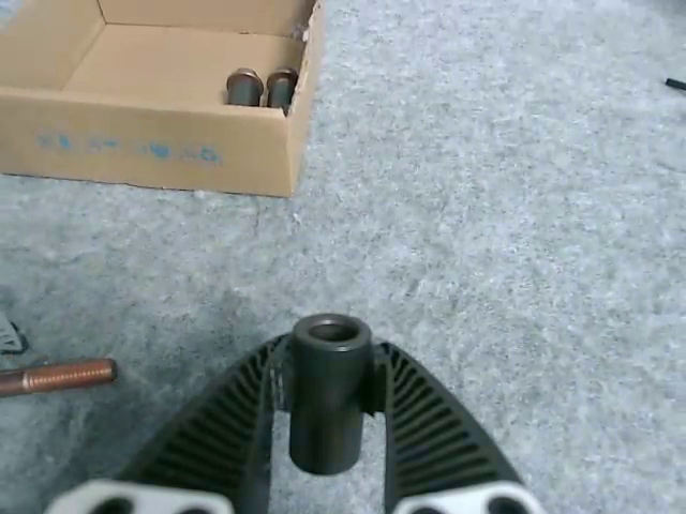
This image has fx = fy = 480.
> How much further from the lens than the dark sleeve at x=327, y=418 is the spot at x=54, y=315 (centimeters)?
8.1
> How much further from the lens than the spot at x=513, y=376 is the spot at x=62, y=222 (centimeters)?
3.8
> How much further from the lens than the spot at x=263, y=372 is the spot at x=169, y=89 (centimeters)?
17.9
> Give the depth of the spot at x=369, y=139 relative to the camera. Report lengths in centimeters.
27.3
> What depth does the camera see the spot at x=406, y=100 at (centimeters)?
29.5
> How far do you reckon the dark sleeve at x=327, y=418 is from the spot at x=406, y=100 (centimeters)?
22.5
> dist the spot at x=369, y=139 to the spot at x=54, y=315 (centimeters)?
17.6
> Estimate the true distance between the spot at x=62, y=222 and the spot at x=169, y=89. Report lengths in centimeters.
10.6
